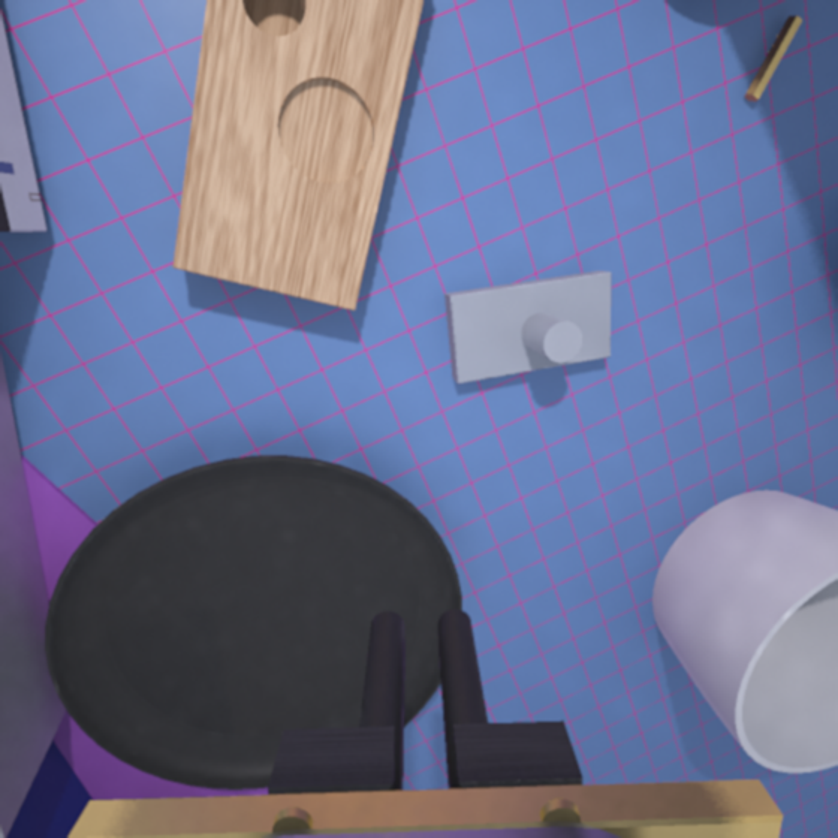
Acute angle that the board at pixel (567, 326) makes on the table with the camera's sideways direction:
7°
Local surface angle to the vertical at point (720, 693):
3°
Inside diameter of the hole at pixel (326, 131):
1.2 inches
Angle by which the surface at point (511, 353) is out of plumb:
90°
